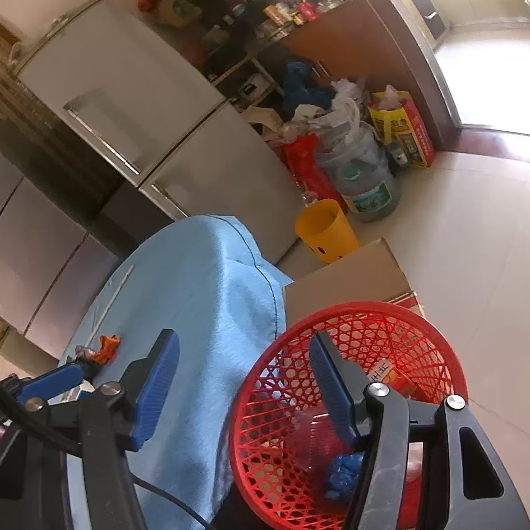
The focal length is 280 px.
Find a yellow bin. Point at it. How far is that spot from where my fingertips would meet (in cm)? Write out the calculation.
Where the fingertips would meet: pixel (243, 336), depth ~ 12.9 cm
Yellow bin: pixel (330, 229), depth ~ 90.6 cm
Ahead = object depth - fingertip depth = 90.6 - 12.9 = 77.7 cm
Right of the fingertips ~ 30.3 cm
Down from the fingertips ~ -13.9 cm
Straight-line distance = sqrt(ahead**2 + right**2 + down**2) = sqrt(77.7**2 + 30.3**2 + (-13.9)**2) = 84.5 cm
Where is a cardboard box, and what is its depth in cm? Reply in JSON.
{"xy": [371, 274], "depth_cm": 43.0}
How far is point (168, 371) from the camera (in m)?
0.10
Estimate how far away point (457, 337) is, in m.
0.57
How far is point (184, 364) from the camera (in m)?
0.33
